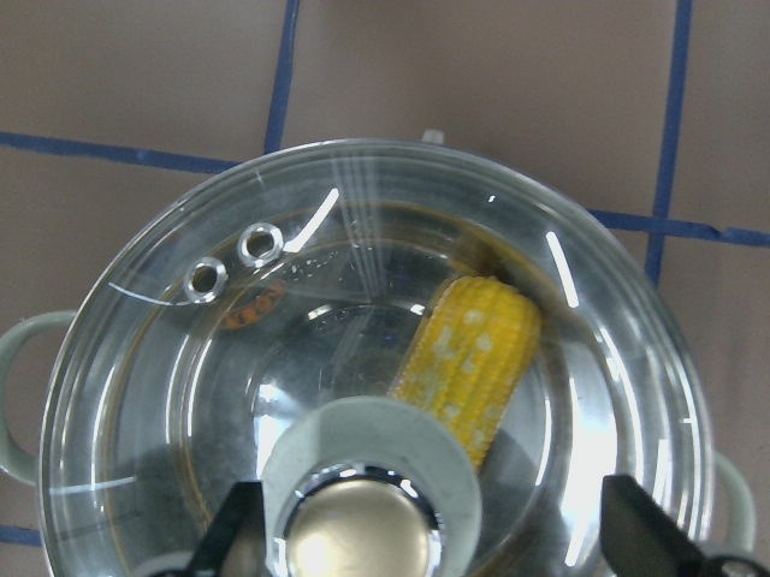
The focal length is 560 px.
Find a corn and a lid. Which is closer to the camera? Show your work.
Corn: at (472, 351), depth ≈ 24.4 cm
Lid: at (277, 295), depth ≈ 28.1 cm
Depths: 24.4 < 28.1
Closer to the camera: corn
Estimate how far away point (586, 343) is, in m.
0.231
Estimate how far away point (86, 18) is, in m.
0.341
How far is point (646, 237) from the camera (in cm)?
33.9
